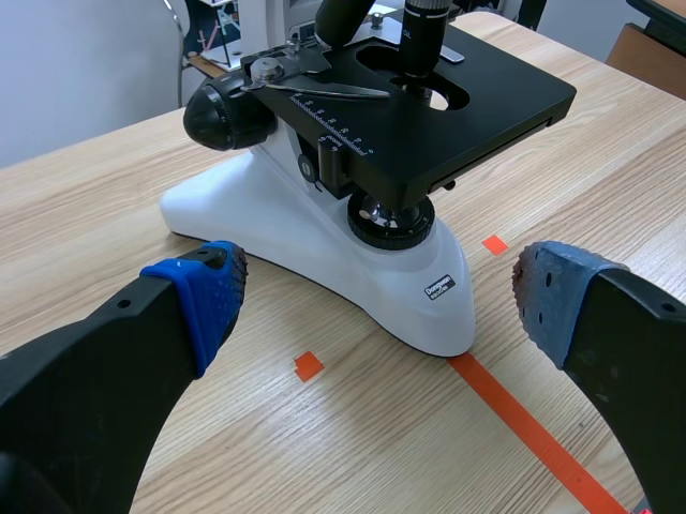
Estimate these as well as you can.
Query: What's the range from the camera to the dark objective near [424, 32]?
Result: ~0.221m
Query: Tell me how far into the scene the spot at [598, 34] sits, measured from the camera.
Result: ~1.735m
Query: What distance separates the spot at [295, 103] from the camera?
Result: ~0.223m
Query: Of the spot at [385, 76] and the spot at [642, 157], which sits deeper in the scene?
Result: the spot at [642, 157]
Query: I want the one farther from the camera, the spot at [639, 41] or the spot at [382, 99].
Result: the spot at [639, 41]
